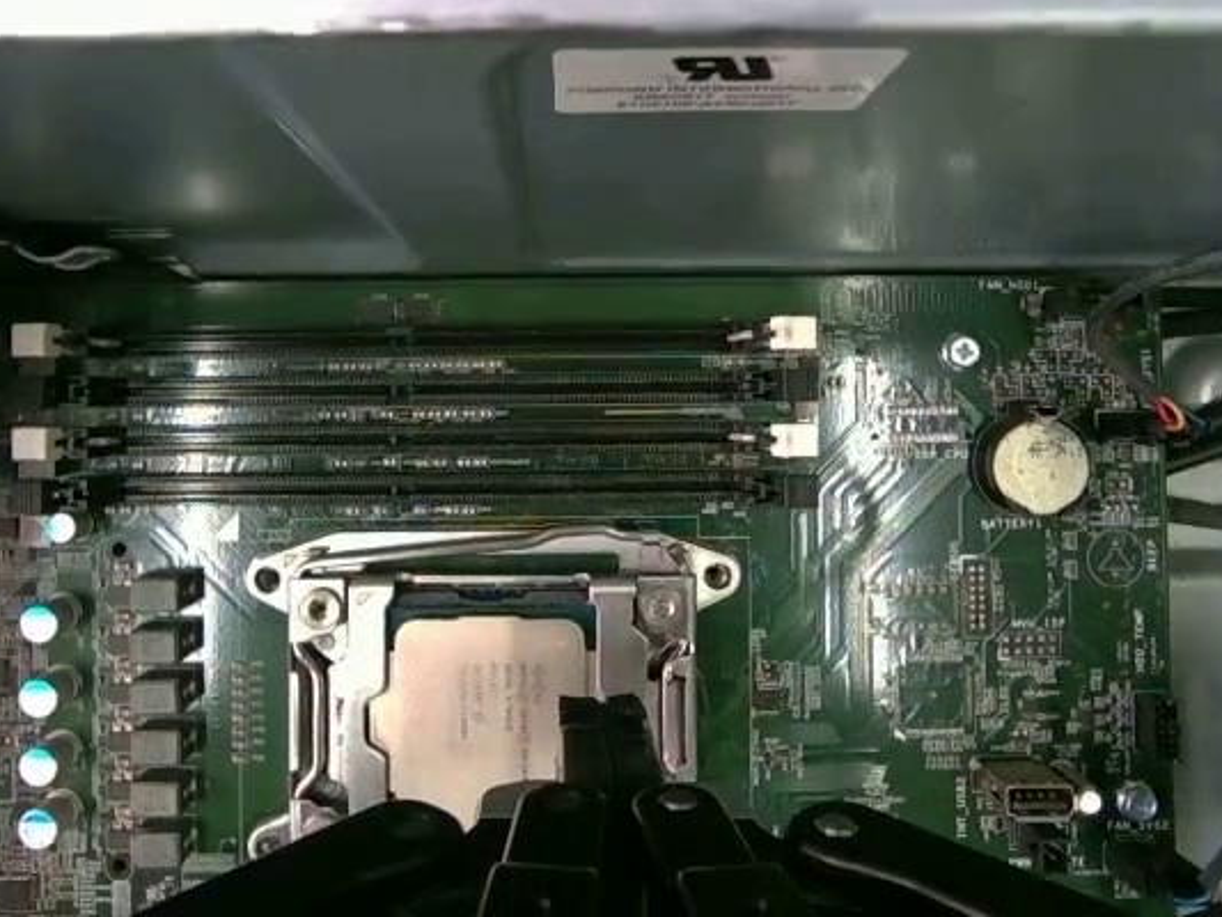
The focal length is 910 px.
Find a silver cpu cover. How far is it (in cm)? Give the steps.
Pixel: (441, 643)
Endpoints: (290, 692), (691, 686)
Size in pixels = sqrt((691 - 290)**2 + (692 - 686)**2) = 401 px
Actual size ~ 8.2 cm
Depth = focal length * actual size / size in pixels = 910 * 8.2 / 401 = 18.6 cm
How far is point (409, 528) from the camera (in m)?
0.189
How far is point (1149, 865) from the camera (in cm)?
18.0
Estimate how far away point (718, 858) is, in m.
0.098
